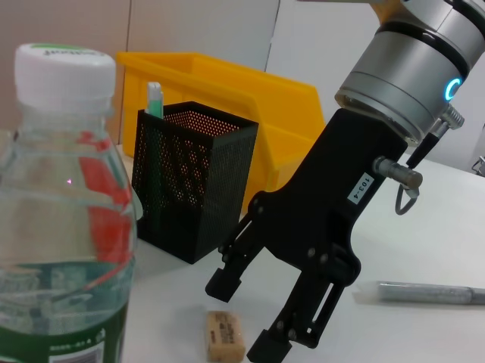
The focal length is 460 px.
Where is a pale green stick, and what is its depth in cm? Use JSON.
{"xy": [153, 99], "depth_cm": 35.1}
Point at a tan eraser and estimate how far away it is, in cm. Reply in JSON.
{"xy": [226, 334], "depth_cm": 28.8}
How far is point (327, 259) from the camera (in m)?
0.24
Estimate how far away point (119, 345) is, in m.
0.20
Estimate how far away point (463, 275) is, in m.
0.44
